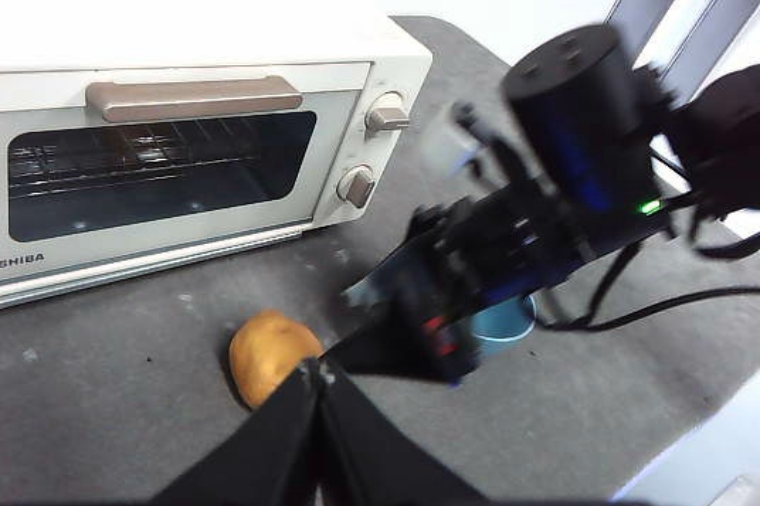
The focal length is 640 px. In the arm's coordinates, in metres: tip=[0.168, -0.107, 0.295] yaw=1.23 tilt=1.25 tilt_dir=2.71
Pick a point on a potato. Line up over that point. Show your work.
Potato: pixel (272, 356)
Going straight down, the gripper lands: below the image
Offset right in the image ~ 0.033 m
Offset up in the image ~ 0.218 m
Image right, in the arm's axes = (cos(yaw), sin(yaw)) = (cos(1.23), sin(1.23)) = (0.334, 0.942)
Image up, in the arm's axes = (-sin(yaw), cos(yaw)) = (-0.942, 0.334)
Move = offset right * image right + offset up * image up = 0.033 * (0.334, 0.942) + 0.218 * (-0.942, 0.334) = (-0.194, 0.104) m
Target = tip + move = (0.168, -0.107) + (-0.194, 0.104) = (-0.026, -0.003) m
Length of the move = sqrt((-0.194)**2 + 0.104**2) = 0.220 m
Lined up before moving (within 0.02 m)? 0.220 >= 0.02, so no
